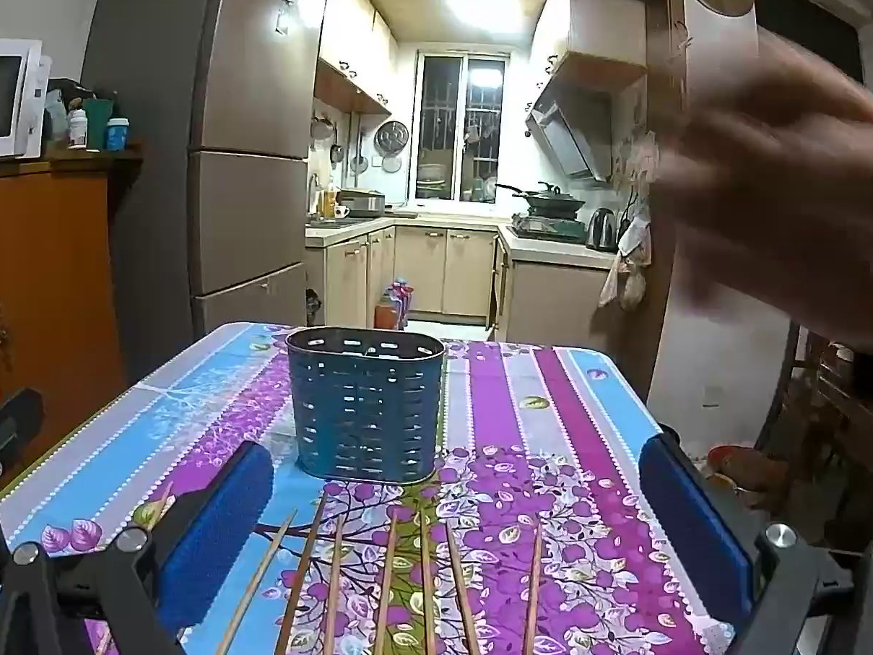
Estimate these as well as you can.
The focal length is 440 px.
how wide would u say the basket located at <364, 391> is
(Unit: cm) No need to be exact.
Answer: 14
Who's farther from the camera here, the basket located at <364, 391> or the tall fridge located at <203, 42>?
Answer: tall fridge
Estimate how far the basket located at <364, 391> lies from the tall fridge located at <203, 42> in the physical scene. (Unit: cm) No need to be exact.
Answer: 98
